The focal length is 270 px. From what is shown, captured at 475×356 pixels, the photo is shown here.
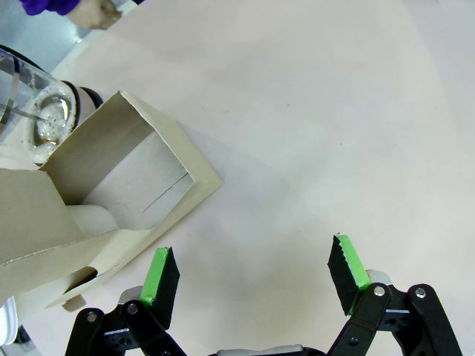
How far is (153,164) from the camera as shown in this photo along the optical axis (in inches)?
9.95

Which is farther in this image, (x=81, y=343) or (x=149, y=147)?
(x=149, y=147)

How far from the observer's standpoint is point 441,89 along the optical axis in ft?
0.703

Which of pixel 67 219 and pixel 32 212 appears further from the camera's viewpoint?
pixel 67 219

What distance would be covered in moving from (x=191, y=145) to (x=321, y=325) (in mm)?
207

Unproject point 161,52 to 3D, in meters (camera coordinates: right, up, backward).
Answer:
(-0.082, 0.139, -0.260)

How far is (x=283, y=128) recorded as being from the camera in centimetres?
23.7

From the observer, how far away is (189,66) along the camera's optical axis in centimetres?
25.4

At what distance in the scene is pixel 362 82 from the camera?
228mm

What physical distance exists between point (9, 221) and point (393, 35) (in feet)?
1.165

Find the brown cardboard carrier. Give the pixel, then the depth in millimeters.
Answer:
(126,181), 256 millimeters

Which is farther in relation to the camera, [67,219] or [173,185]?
[173,185]

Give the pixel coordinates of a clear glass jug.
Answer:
(32, 103)

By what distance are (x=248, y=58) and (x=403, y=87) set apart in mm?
159

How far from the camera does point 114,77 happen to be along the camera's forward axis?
267mm

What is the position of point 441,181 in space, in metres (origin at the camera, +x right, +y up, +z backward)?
(0.200, 0.001, -0.211)

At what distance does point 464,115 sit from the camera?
20.8cm

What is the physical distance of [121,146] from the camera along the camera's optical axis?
0.775 ft

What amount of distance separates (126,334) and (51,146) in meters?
0.172
